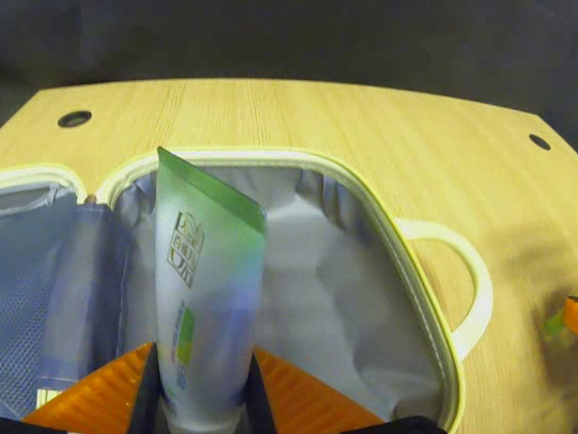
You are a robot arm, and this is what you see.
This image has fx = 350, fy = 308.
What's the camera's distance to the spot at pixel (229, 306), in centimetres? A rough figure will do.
9 centimetres
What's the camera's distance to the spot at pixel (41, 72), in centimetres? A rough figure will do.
44 centimetres
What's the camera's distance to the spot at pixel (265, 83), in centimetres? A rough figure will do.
56 centimetres
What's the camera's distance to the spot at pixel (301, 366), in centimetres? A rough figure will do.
22 centimetres
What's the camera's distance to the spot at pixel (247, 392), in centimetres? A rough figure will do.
11 centimetres
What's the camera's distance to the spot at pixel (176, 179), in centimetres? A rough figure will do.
9 centimetres
